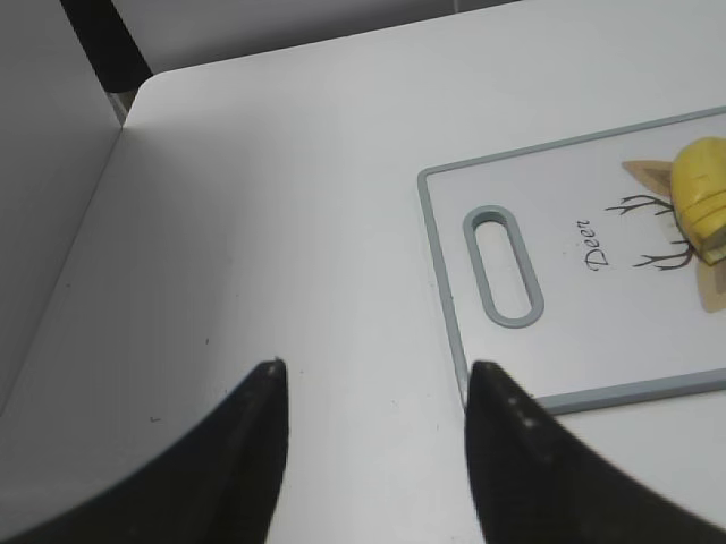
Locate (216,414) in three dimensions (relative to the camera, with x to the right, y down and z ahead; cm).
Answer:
(-2.5, 2.7, 9.3)

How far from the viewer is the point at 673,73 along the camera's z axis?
0.493 metres

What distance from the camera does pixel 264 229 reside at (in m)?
0.469

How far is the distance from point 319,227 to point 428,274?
106mm

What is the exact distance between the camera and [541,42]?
56.3 cm

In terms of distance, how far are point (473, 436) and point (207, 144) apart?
0.505 metres

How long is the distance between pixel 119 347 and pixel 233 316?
0.287 feet

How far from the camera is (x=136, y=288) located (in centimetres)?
45.3

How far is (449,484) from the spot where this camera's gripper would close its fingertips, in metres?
0.221

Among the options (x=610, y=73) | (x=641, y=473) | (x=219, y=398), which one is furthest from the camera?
(x=610, y=73)

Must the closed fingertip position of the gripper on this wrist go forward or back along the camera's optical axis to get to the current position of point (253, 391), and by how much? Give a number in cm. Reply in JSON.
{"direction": "back", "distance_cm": 1.9}

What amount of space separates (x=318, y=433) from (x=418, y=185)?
216mm

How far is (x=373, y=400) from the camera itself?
35.4 centimetres

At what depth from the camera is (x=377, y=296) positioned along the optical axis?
404 mm

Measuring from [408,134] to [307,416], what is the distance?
0.276m

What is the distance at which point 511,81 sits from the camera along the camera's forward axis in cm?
53.2

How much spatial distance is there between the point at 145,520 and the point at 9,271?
436 millimetres

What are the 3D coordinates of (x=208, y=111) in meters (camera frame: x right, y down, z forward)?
(-0.168, -0.153, 0.595)

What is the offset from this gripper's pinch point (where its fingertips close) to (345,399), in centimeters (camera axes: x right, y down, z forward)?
(-1.6, 6.1, 23.8)

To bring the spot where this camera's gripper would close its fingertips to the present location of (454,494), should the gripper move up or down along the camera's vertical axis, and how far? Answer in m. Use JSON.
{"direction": "down", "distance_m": 0.100}

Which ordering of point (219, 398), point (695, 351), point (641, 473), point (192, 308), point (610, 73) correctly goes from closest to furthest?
point (641, 473), point (695, 351), point (219, 398), point (192, 308), point (610, 73)

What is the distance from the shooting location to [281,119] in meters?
0.563

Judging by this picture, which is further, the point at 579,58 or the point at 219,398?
the point at 579,58

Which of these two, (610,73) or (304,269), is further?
(610,73)

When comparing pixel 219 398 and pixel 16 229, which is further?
pixel 16 229

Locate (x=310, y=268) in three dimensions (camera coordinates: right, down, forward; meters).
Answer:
(-0.044, 0.010, 0.433)

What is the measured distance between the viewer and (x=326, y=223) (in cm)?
46.1
